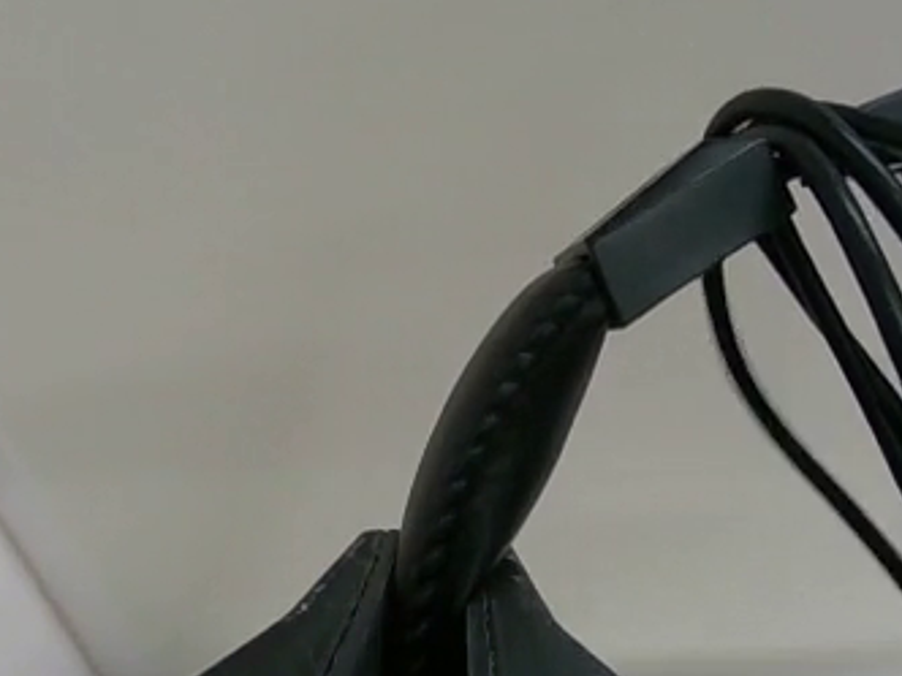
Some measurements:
Input: To bring the matte black slider block at (691, 223) to the curved headband, should the robot move it toward the left or the right side of the image?
(1) left (2) right
Output: 1
Input: Down or up in the picture: which way must the matte black slider block at (691, 223) go to end up at the curved headband?
(1) up (2) down
Output: 2
Input: Would the matte black slider block at (691, 223) be narrow enough for fingers opened to 0.03 m?
(1) Yes (2) No
Output: 1
